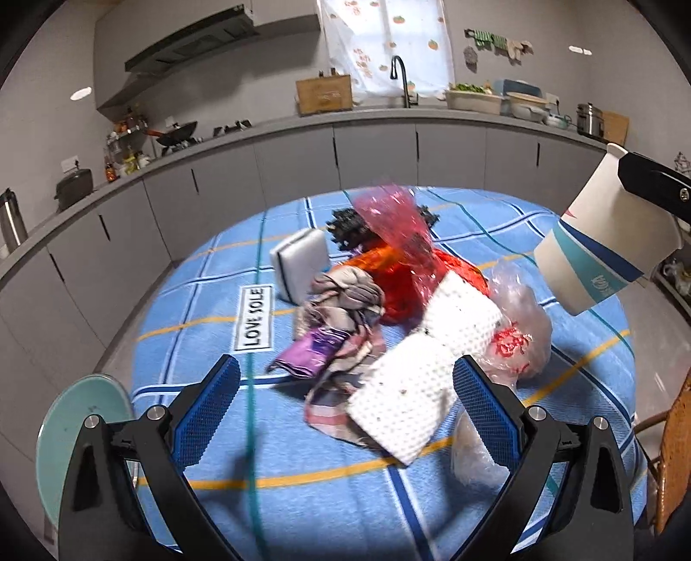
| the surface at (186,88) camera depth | 133.3 centimetres |
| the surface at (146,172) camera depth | 119.6 centimetres |
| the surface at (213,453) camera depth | 12.4 centimetres |
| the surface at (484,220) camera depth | 35.1 centimetres |
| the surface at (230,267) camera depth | 30.9 centimetres |
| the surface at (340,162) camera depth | 128.3 centimetres |
